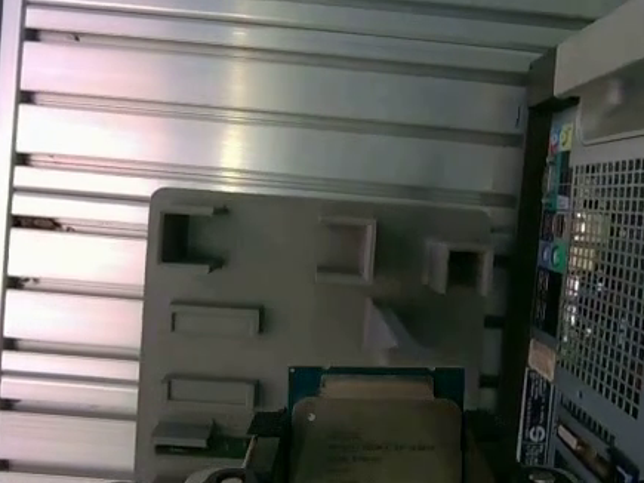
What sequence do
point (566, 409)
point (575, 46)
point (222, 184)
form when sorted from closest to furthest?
point (575, 46), point (566, 409), point (222, 184)

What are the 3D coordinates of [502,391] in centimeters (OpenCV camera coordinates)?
(11.6, 9.6, 37.7)

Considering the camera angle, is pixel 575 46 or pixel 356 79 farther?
pixel 356 79

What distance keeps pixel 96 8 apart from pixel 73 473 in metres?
0.30

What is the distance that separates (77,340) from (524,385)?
28.7 centimetres

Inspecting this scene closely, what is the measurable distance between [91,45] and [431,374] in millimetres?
320

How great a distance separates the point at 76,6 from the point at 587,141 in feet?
1.05

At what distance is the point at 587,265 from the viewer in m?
0.30

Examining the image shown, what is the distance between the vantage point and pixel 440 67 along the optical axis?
1.214 feet

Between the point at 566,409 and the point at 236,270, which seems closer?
the point at 566,409

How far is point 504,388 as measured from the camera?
0.38 metres

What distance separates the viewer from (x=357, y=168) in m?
0.38

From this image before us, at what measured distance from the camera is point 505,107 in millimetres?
371

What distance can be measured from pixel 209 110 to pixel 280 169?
0.06 m

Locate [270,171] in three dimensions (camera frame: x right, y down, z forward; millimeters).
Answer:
(-33, -45, 375)

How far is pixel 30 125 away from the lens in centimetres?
37.2

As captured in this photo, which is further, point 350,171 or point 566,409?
point 350,171

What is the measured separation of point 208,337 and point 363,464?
0.24m

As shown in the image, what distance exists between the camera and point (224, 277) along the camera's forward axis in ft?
1.23

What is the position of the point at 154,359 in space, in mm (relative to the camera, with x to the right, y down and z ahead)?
(-105, 74, 377)

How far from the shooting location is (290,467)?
0.475ft

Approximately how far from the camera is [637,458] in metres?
0.24

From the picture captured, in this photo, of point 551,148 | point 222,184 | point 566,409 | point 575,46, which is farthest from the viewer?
point 222,184
